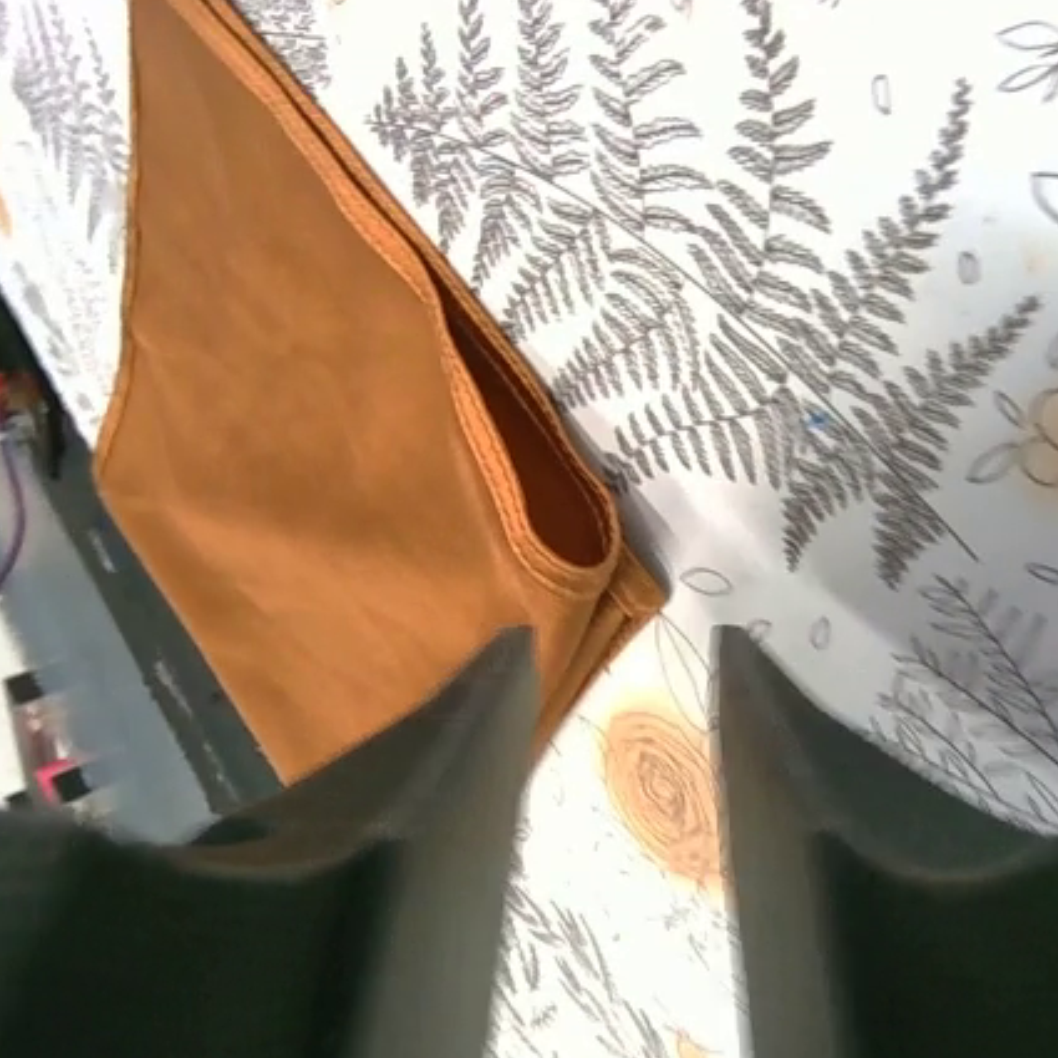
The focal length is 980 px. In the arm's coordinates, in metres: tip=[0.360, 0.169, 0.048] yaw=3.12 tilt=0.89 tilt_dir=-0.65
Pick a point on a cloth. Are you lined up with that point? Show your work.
Cloth: at (344, 481)
Going straight down, the gripper lands at: (765, 579)
Error right in the picture ≈ -0.146 m
Error up in the picture ≈ -0.020 m (measured in the arm's xy plane; from this camera angle, the point appears above the landing spot)
Picture right, in the arm's axes = (cos(yaw), sin(yaw)) = (cos(3.12), sin(3.12)) = (-1.000, 0.022)
Picture up, in the arm's axes = (-sin(yaw), cos(yaw)) = (-0.022, -1.000)
Move = error right × picture right + error up × picture up = -0.146 × (-1.000, 0.022) + (-0.020) × (-0.022, -1.000) = (0.146, 0.017) m
New position = tip + move = (0.360, 0.169) + (0.146, 0.017) = (0.506, 0.186) m
Length of the move = √(0.146² + 0.017²) = 0.147 m
Lined up (within 0.02 m)? 0.147 ≥ 0.02, so no
